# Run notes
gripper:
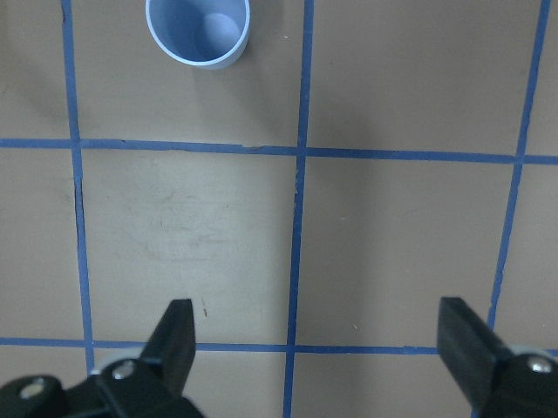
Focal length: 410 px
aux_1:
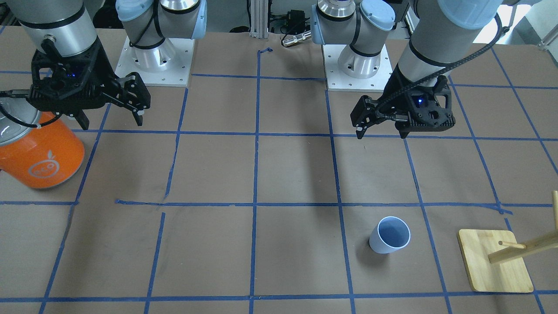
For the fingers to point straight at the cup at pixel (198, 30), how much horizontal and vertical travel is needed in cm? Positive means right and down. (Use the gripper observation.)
(-10.6, -16.1)

